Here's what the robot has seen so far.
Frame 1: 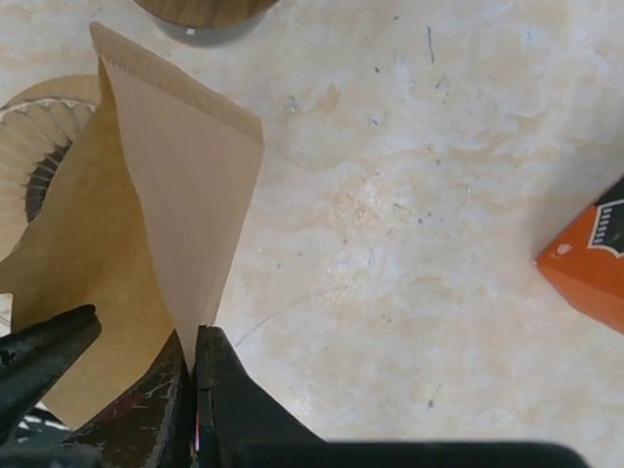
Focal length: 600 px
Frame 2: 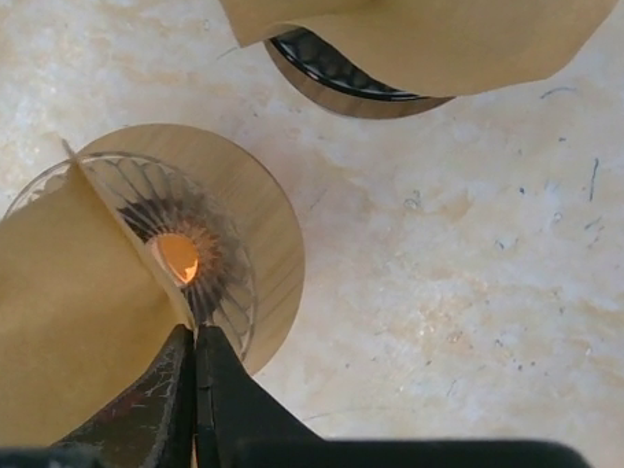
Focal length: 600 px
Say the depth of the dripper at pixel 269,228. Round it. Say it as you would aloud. Twenty-four centimetres
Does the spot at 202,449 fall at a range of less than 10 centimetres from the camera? Yes
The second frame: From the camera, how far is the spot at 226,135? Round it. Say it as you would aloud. Thirty-eight centimetres
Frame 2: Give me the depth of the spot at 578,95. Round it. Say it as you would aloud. Thirty-seven centimetres
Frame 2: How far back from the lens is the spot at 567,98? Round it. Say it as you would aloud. Thirty-seven centimetres
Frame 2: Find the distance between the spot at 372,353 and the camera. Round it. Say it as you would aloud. Thirty-nine centimetres
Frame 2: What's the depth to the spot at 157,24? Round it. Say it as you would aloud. Thirty-seven centimetres
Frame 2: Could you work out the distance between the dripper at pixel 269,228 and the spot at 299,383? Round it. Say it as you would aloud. Nineteen centimetres
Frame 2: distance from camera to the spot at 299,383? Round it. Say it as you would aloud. Forty centimetres
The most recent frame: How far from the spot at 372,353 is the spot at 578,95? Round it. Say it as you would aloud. Nineteen centimetres
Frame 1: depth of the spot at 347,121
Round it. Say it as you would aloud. Forty-two centimetres
